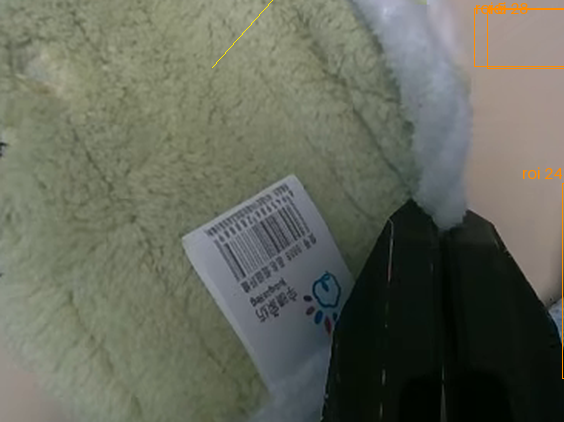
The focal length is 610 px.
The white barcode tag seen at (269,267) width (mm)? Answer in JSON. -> {"result_mm": 26}
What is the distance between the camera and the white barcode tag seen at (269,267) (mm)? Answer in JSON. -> {"result_mm": 125}
